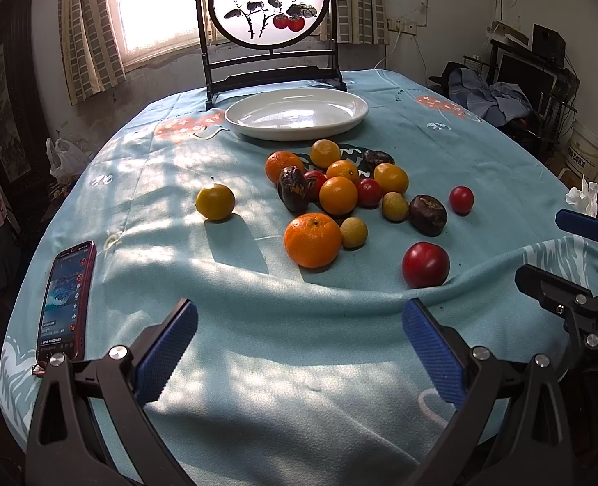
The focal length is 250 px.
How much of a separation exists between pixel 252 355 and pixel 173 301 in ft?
0.273

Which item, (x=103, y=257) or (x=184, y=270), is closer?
(x=184, y=270)

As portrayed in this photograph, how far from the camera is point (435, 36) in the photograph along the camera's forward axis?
0.943 m

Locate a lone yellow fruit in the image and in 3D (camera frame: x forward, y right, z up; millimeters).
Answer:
(215, 202), at (238, -83, 39)

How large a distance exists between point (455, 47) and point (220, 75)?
4.634 ft

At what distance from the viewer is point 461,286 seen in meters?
0.162

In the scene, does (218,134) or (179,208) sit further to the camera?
(218,134)

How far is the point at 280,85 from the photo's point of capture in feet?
2.043

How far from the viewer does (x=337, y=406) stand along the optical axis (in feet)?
0.387

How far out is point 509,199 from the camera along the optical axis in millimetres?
250

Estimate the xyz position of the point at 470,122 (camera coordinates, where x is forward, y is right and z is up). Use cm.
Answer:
(42.0, 38.4, 26.2)

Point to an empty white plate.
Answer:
(340, 120)

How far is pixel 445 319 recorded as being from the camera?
0.529 feet

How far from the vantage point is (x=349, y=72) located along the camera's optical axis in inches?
27.62

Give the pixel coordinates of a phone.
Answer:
(65, 302)

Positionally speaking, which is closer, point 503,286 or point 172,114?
point 503,286

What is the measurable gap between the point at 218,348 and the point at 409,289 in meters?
0.152

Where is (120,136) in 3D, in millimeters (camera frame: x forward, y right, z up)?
(435, -414, 238)

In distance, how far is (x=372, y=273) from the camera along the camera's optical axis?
0.202 meters

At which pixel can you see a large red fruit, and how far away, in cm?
(425, 264), 16.8 cm

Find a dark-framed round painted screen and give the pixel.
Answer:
(269,7)
